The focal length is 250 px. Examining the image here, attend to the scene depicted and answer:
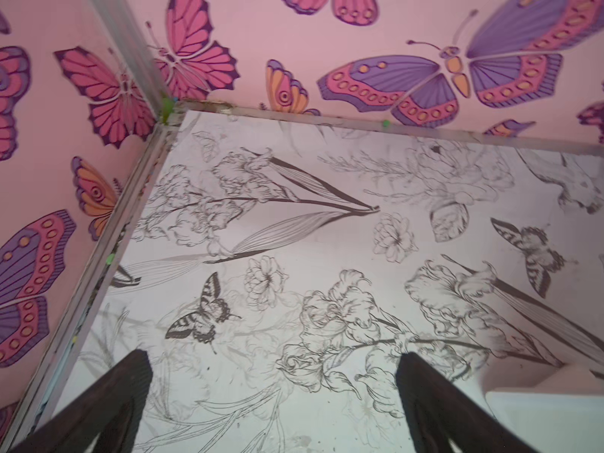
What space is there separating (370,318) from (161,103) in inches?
18.99

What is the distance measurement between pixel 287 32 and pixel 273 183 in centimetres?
19.2

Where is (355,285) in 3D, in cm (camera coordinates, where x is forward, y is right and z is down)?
(32.1, 6.3, 6.7)

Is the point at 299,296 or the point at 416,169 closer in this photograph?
the point at 299,296

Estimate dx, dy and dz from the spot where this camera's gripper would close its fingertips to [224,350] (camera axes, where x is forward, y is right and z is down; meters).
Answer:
(0.192, -0.079, 0.085)

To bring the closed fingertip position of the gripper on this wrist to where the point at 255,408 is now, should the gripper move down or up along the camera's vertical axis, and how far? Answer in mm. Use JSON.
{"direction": "down", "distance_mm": 131}

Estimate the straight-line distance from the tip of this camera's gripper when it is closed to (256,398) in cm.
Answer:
21.8

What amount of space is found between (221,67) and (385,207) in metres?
0.329

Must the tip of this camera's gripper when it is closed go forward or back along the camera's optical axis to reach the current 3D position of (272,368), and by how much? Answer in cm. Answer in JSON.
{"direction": "forward", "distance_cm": 18.7}

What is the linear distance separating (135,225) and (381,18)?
0.414m

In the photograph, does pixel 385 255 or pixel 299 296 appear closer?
pixel 299 296

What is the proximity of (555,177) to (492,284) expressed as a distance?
18.6 centimetres

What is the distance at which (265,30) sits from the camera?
0.343 meters

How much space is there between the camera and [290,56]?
1.212 ft

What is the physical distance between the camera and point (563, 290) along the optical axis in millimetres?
327

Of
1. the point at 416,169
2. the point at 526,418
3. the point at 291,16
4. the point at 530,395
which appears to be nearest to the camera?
the point at 530,395

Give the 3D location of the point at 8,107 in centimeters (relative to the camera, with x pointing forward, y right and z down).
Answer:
(23.6, -31.4, -12.0)

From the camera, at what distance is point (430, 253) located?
34.0 centimetres

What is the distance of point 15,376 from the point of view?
0.928 feet

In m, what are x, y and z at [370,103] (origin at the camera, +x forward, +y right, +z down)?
(0.421, 0.107, -0.187)

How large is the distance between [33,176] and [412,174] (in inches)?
19.39

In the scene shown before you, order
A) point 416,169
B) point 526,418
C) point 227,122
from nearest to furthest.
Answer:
point 526,418, point 416,169, point 227,122

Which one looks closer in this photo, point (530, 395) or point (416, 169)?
point (530, 395)

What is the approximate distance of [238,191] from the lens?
36.9 cm

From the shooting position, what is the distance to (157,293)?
30.8 centimetres

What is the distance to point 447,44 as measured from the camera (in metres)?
0.335

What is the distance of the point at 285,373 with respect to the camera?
0.922 feet
